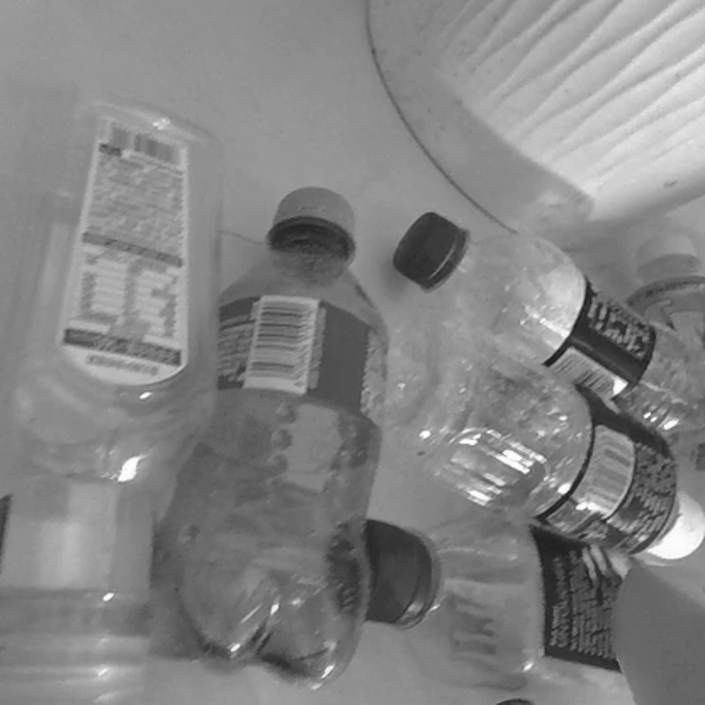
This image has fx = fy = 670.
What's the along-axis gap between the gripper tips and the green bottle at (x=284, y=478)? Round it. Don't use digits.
three inches
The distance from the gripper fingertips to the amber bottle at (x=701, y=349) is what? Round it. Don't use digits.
twelve inches
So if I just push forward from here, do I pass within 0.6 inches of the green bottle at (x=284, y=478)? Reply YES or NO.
NO
